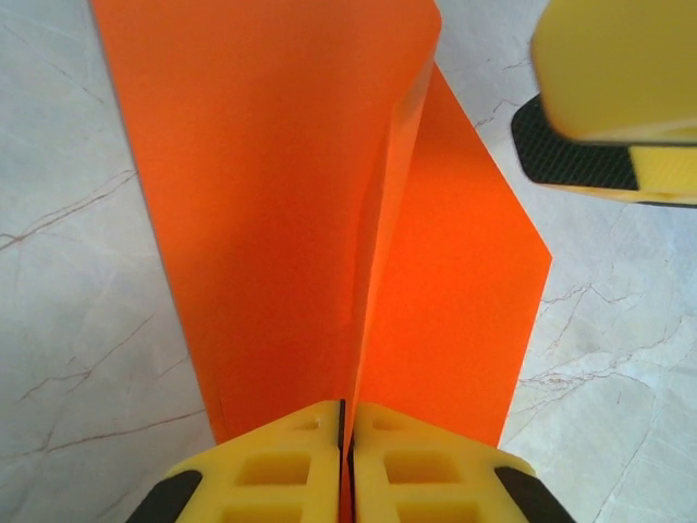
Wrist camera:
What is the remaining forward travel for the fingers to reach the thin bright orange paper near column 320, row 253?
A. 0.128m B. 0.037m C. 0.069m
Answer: B. 0.037m
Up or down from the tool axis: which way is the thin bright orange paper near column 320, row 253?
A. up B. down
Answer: A. up
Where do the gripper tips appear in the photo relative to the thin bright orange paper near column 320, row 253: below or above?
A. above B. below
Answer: B. below
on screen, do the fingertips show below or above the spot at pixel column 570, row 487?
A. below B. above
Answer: B. above
